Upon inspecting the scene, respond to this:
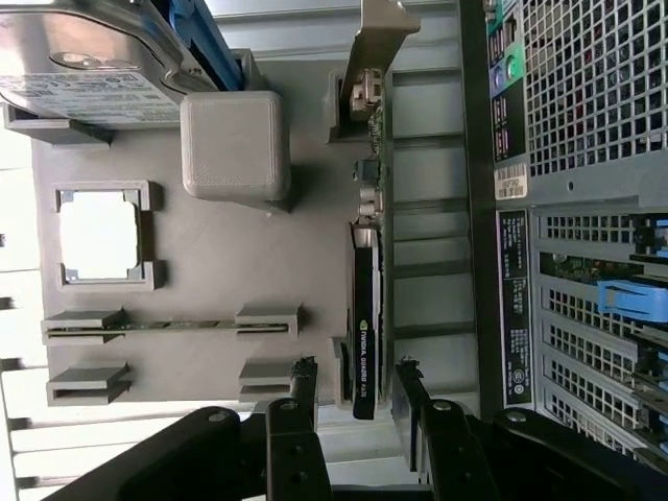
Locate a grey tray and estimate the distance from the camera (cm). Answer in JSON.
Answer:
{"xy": [209, 282], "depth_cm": 25.4}

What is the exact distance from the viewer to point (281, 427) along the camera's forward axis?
0.10 metres

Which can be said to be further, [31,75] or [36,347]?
[36,347]

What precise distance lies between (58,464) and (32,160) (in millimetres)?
199

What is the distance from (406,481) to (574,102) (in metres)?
0.25

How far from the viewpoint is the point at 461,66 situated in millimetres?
237

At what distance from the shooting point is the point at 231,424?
9.6cm

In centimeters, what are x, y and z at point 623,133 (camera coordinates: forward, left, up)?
(13.8, -9.9, 4.2)

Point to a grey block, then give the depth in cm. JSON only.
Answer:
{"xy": [236, 147], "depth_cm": 11.1}

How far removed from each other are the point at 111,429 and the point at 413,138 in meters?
0.27

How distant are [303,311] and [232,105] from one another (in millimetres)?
165

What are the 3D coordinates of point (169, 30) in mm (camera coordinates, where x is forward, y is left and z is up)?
(123, 49, 68)

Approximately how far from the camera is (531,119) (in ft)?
0.65

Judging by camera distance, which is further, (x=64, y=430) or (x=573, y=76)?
(x=64, y=430)

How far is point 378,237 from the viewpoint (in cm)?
18.1

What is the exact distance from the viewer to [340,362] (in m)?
0.22

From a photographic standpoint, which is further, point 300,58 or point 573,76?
point 300,58

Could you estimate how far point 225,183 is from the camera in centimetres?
11.2

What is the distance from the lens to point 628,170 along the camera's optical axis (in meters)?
0.14
